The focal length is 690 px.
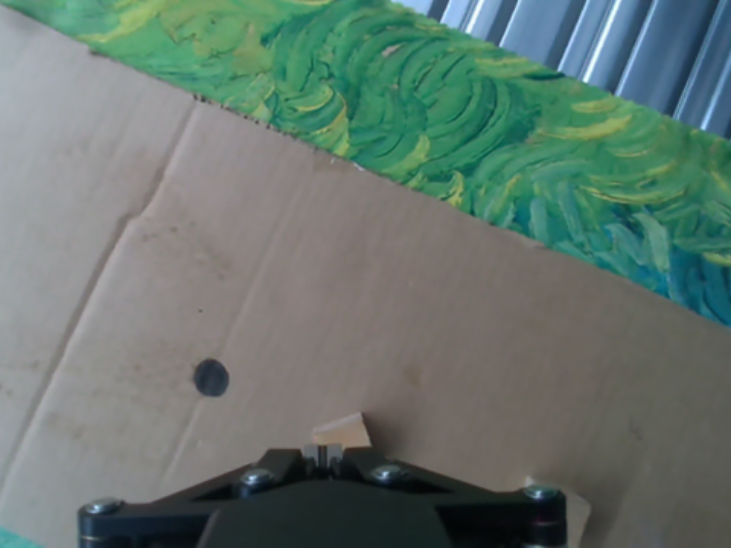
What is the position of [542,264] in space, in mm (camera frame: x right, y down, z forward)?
(108, -6, 426)

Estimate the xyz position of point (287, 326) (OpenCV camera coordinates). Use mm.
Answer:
(-48, 32, 415)

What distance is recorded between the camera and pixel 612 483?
0.421m

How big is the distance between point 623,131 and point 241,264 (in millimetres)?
250

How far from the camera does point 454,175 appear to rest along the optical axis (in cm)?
43.1

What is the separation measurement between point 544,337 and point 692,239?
11.1 centimetres

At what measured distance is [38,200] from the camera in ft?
1.350

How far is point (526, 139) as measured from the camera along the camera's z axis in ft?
1.421

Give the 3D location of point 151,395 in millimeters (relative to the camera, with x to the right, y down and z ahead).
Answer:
(-129, 73, 411)

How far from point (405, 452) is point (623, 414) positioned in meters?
0.133

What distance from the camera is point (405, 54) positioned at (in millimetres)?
431

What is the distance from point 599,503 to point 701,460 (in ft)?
0.219

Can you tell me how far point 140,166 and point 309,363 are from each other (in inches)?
6.24

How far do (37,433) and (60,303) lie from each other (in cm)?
7.9

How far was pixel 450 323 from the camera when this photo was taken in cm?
42.0

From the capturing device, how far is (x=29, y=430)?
40.8cm

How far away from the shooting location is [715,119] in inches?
17.35

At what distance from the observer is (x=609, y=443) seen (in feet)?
1.385
